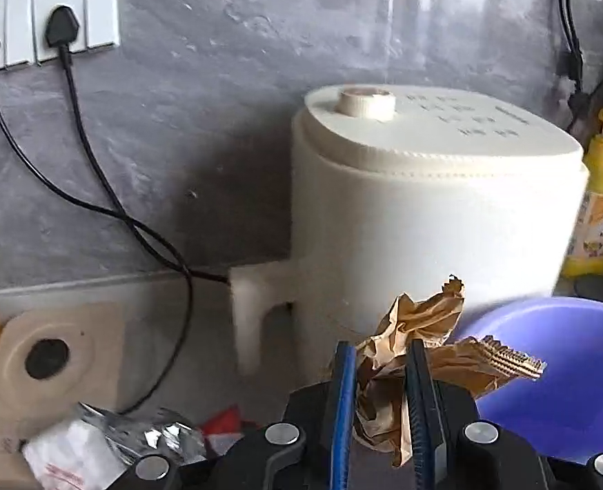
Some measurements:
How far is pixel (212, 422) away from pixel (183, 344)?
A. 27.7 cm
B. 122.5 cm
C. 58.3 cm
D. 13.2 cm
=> D
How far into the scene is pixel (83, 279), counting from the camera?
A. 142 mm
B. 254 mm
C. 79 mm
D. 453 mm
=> D
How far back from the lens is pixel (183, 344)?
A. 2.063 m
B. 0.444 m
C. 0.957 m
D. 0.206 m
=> B
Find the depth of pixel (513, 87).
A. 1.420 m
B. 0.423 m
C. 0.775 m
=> B
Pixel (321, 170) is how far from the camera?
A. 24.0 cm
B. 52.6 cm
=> A
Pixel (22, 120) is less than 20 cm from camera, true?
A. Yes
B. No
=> B
